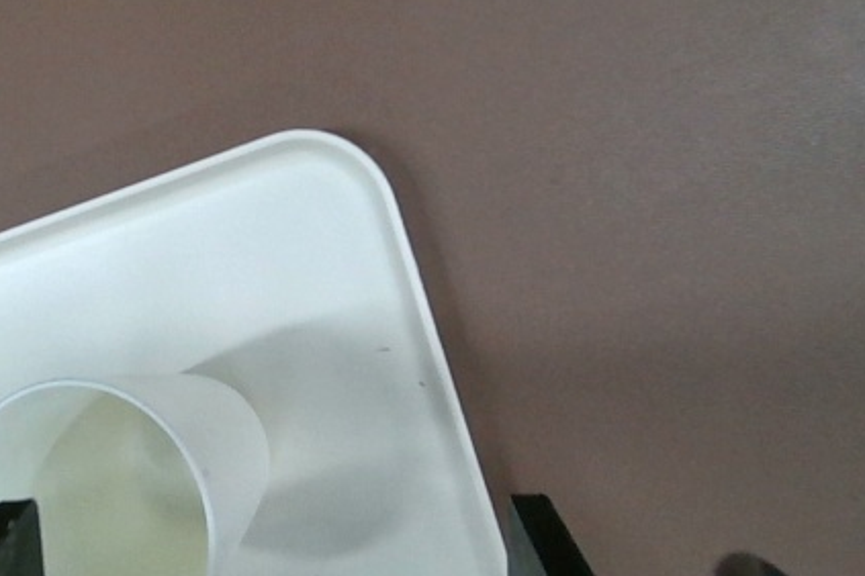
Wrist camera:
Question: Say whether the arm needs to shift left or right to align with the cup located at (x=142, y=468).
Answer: Left.

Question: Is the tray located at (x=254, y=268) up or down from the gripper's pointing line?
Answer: Up.

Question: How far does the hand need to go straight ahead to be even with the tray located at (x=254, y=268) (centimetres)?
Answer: 11.7 cm.

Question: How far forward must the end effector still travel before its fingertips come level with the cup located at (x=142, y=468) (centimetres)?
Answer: 10.6 cm.

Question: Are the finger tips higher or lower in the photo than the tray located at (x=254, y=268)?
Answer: Lower.

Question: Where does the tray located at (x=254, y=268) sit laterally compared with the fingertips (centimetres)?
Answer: 1.3 cm to the left.

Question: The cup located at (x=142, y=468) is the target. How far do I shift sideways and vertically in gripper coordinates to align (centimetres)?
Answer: 5.2 cm to the left; 3.8 cm down.

